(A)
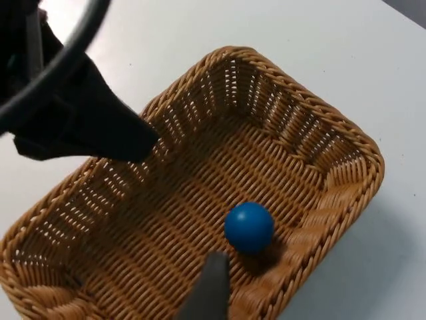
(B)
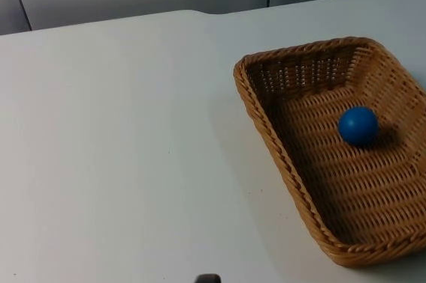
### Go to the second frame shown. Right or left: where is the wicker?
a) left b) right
b

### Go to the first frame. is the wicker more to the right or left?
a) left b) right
a

